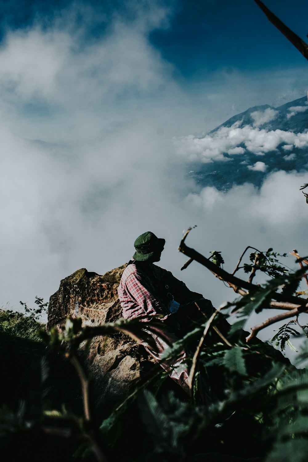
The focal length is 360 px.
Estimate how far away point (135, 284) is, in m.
2.656
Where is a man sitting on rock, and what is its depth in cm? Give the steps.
Pixel: (162, 301)
Opposite edges: (135, 239), (203, 401)
Size in pixels = sqrt((203 - 135)^2 + (401 - 239)^2) = 176 px
True size ≈ 134.8 cm
Depth = focal length * true size / size in pixels = 360 * 134.8 / 176 = 275.7 cm
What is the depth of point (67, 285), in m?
3.624
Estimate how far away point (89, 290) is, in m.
3.447
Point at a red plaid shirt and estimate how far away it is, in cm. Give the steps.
Pixel: (141, 293)
Opposite edges: (133, 264), (147, 321)
Size in pixels = sqrt((147 - 133)^2 + (321 - 264)^2) = 59 px
True size ≈ 44.0 cm
Depth = focal length * true size / size in pixels = 360 * 44.0 / 59 = 268.5 cm
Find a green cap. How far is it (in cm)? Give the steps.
Pixel: (147, 246)
Opposite edges: (132, 257), (164, 239)
Size in pixels = sqrt((164 - 132)^2 + (257 - 239)^2) = 37 px
True size ≈ 29.3 cm
Depth = focal length * true size / size in pixels = 360 * 29.3 / 37 = 285.1 cm
